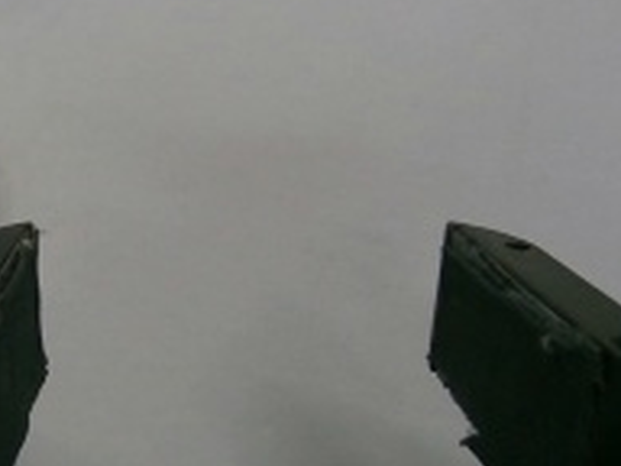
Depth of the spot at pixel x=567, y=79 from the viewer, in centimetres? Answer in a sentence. From the lens, the spot at pixel x=567, y=79 is about 19.1 centimetres away.
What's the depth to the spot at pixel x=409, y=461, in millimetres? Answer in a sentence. Along the camera's viewing axis, the spot at pixel x=409, y=461 is 136 millimetres out.
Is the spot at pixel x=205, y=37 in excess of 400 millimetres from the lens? nope
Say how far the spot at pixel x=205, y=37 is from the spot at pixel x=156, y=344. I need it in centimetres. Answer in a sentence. The direct distance between the spot at pixel x=205, y=37 and the spot at pixel x=156, y=344 works out to 9.3 centimetres.
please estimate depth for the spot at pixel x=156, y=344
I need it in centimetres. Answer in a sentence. Along the camera's viewing axis, the spot at pixel x=156, y=344 is 14.5 centimetres out.
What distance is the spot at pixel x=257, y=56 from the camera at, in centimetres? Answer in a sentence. The camera sees the spot at pixel x=257, y=56 at a depth of 19.1 centimetres.
